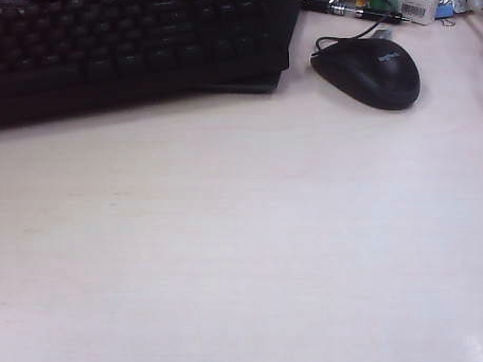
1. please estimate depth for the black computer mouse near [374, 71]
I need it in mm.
384 mm
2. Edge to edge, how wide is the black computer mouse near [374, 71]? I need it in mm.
60 mm
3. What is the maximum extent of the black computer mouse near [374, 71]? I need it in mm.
85 mm
